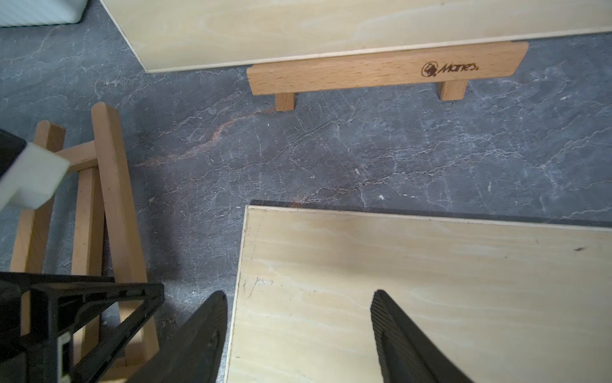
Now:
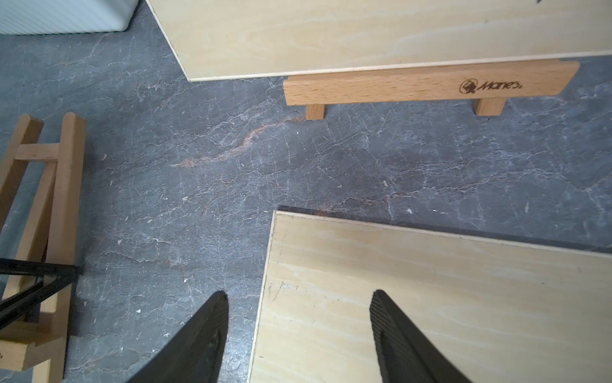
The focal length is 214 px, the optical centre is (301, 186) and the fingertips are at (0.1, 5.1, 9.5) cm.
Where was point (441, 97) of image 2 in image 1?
[405, 81]
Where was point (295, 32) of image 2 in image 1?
[256, 17]
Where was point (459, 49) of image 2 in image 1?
[419, 32]
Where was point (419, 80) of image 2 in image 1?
[382, 64]
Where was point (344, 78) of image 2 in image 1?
[308, 64]
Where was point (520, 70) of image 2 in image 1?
[476, 52]
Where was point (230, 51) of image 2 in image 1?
[189, 39]
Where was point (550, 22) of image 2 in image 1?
[501, 5]
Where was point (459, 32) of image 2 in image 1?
[418, 15]
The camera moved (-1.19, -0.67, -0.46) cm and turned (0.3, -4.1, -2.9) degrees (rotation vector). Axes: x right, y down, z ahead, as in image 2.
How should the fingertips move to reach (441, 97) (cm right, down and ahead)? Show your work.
Same point in image 1: (405, 81)
Lens distortion: small, but non-square pixels can throw off triangulation
Estimated depth ≈ 16.8 cm
Right of the camera ≈ 11.1 cm
Down from the camera ≈ -6.5 cm
Offset = (right, down, depth) - fingertips = (11.1, -6.5, 16.8) - (0.1, 5.1, 9.5) = (11.0, -11.6, 7.3) cm
Between the fingers? no
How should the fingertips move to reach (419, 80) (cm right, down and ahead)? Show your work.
Same point in image 1: (382, 64)
Lens distortion: small, but non-square pixels can throw off triangulation
Estimated depth ≈ 16.3 cm
Right of the camera ≈ 9.0 cm
Down from the camera ≈ -7.5 cm
Offset = (right, down, depth) - fingertips = (9.0, -7.5, 16.3) - (0.1, 5.1, 9.5) = (8.9, -12.6, 6.8) cm
Between the fingers? no
